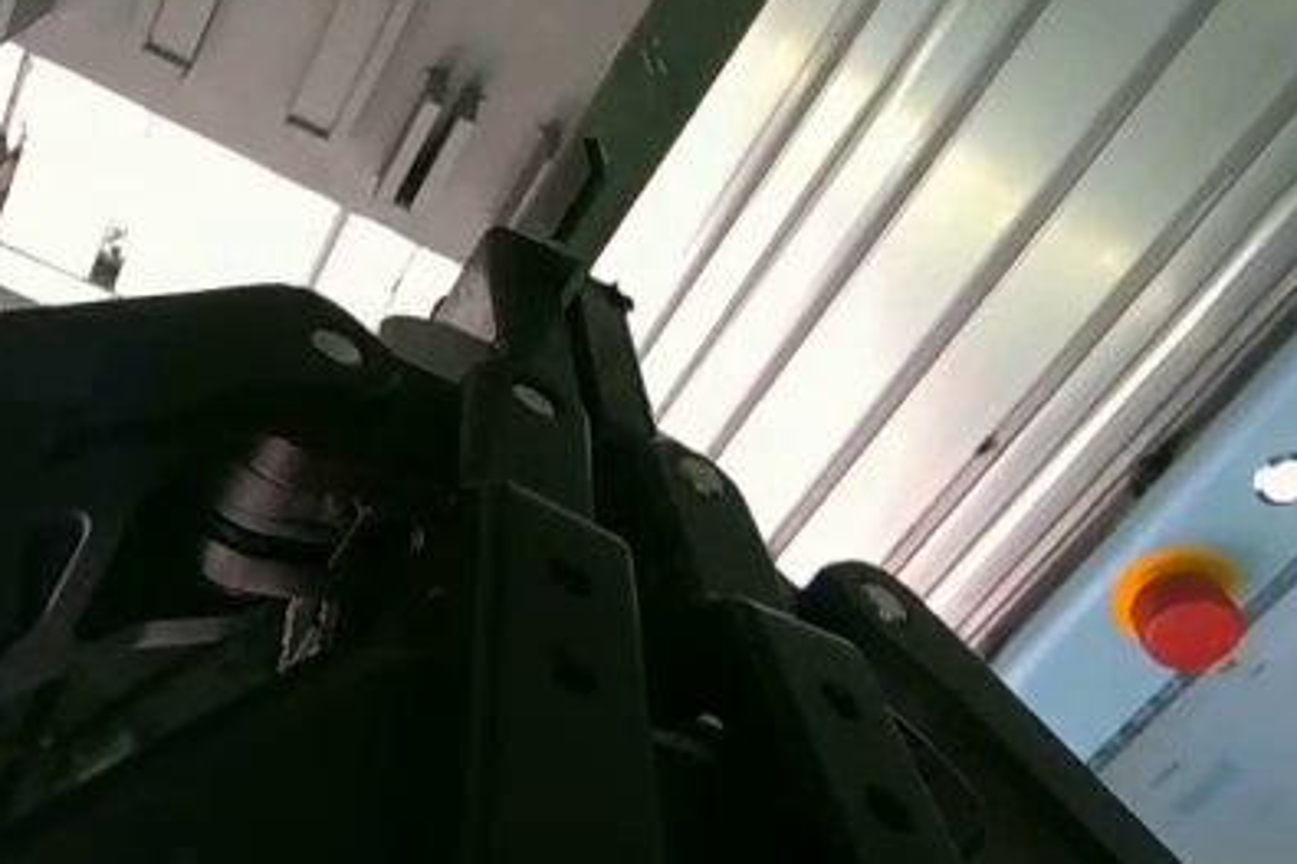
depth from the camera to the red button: 38 centimeters
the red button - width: 3 centimeters
